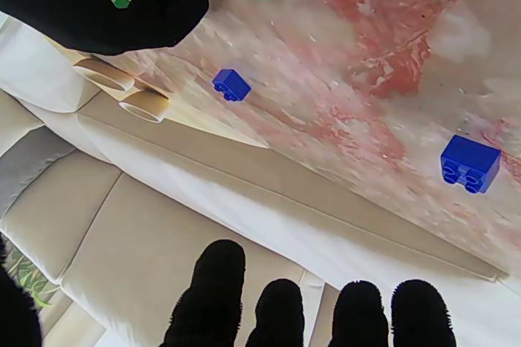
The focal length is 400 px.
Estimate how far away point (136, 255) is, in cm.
64.1
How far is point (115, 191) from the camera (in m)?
0.702
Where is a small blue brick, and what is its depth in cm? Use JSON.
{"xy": [468, 157], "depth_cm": 26.3}
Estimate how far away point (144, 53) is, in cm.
54.9
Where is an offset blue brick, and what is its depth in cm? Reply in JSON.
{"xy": [229, 83], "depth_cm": 41.4}
